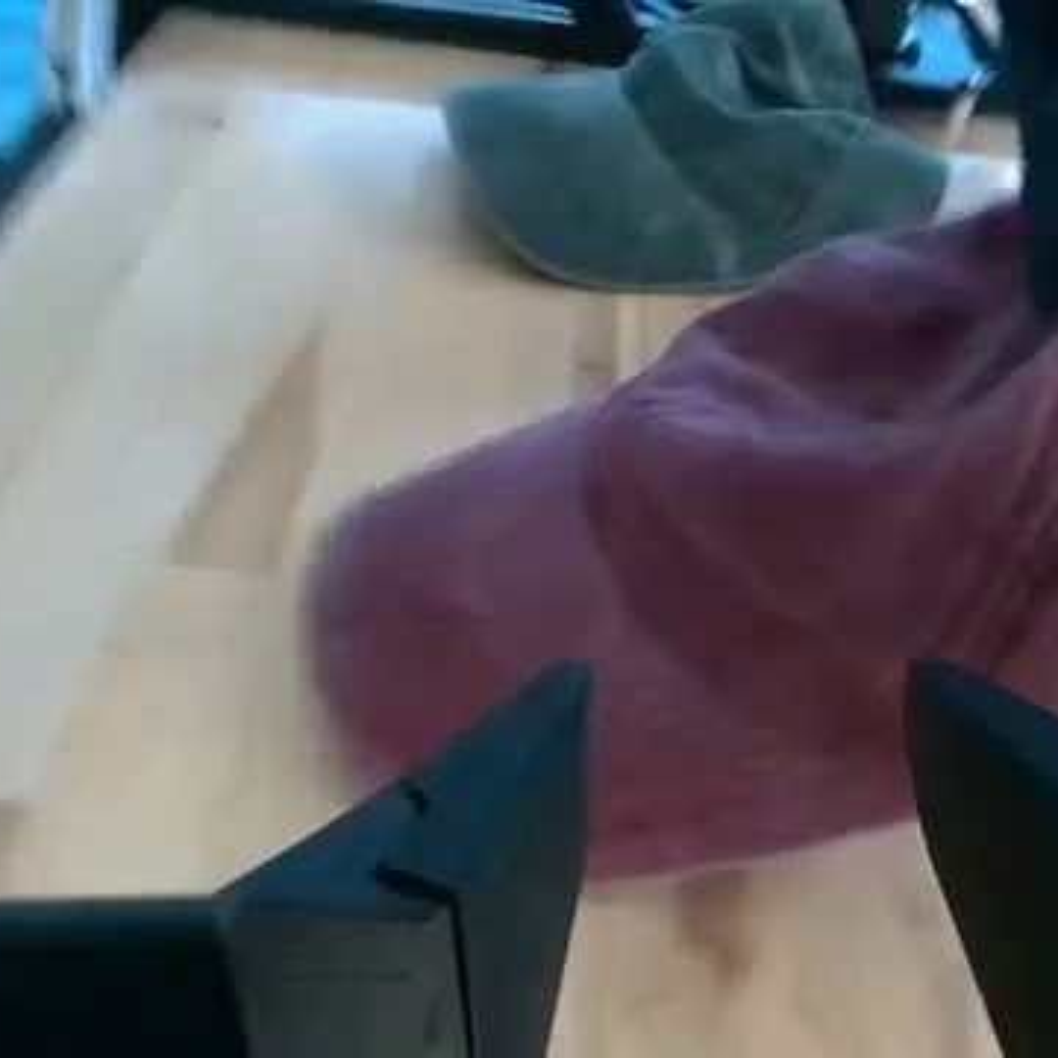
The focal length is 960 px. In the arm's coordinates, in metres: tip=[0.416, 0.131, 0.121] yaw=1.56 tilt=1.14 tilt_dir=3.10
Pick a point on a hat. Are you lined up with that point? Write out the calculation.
Hat: at (894, 530)
Where the gripper would land if it went straight down: (681, 1050)
Gap right in the image ≈ 0.027 m
Gap up in the image ≈ 0.049 m
Image right, in the arm's axes = (cos(yaw), sin(yaw)) = (cos(1.56), sin(1.56)) = (0.011, 1.000)
Image up, in the arm's axes = (-sin(yaw), cos(yaw)) = (-1.000, 0.011)
Move = gap right × image right + gap up × image up = 0.027 × (0.011, 1.000) + 0.049 × (-1.000, 0.011) = (-0.049, 0.028) m
Target = tip + move = (0.416, 0.131) + (-0.049, 0.028) = (0.367, 0.159) m
Distance to move = √((-0.049)² + 0.028²) = 0.056 m
Lined up (within 0.02 m)? 0.056 ≥ 0.02, so no
